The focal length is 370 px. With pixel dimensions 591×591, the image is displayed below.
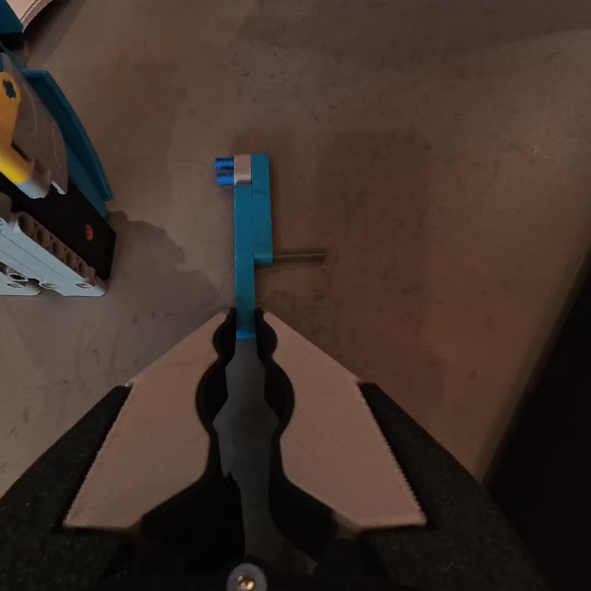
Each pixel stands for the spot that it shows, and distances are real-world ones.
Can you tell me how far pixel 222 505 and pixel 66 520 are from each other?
0.273 ft

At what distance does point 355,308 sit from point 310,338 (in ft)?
0.074

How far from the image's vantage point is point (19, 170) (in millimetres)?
102

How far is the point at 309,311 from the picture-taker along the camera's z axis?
0.514 ft

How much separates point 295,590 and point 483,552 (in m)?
0.033

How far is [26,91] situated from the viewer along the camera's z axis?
114 millimetres

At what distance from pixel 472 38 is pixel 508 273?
0.404ft

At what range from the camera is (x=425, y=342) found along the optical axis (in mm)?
152

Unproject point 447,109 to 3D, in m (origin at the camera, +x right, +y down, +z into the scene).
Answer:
(0.068, -0.082, 0.195)

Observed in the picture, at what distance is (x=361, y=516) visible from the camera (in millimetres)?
61

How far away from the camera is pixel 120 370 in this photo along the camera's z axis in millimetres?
146

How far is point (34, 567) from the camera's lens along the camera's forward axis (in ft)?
0.154

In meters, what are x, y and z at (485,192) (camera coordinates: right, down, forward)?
(0.080, -0.041, 0.177)

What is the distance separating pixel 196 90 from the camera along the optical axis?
20.3 centimetres

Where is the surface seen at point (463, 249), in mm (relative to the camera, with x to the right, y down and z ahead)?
(68, -16, 167)

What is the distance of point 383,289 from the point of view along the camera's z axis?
0.160 metres
